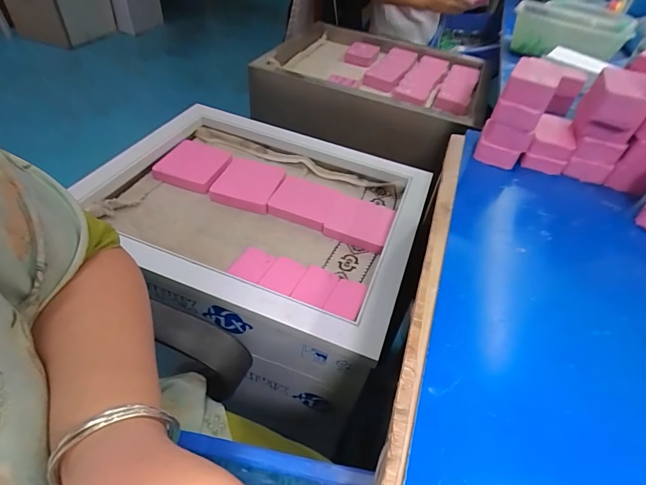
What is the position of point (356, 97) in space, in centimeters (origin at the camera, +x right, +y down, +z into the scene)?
(6.8, -29.7, 75.7)

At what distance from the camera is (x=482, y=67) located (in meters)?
0.944

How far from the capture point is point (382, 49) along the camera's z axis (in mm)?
993

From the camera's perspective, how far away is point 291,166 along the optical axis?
0.718 meters

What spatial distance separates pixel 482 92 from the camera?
857 mm

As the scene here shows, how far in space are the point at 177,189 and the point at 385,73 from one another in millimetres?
632

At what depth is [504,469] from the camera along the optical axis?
0.675 ft

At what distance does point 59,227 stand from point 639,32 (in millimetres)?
943

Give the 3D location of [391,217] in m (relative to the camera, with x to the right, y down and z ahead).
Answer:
(0.112, -0.042, 0.609)

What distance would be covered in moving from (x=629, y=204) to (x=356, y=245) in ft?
1.119

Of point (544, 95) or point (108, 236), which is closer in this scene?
point (108, 236)

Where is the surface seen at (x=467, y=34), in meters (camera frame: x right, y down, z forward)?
(0.497, -0.718, 1.270)

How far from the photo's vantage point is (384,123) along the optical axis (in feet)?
2.618

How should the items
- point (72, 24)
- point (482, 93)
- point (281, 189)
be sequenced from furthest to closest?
point (72, 24) > point (482, 93) > point (281, 189)

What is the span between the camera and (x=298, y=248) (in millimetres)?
572

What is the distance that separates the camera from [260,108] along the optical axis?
0.941 meters

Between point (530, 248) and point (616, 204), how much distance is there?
151 mm

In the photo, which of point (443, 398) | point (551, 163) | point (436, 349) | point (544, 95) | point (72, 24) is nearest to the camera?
point (443, 398)

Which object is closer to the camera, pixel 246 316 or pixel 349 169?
pixel 246 316

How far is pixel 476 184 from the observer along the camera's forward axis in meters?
0.414

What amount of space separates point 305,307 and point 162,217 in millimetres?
294

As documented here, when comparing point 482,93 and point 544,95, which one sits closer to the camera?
point 544,95

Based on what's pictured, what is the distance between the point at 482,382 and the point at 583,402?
6.7 cm
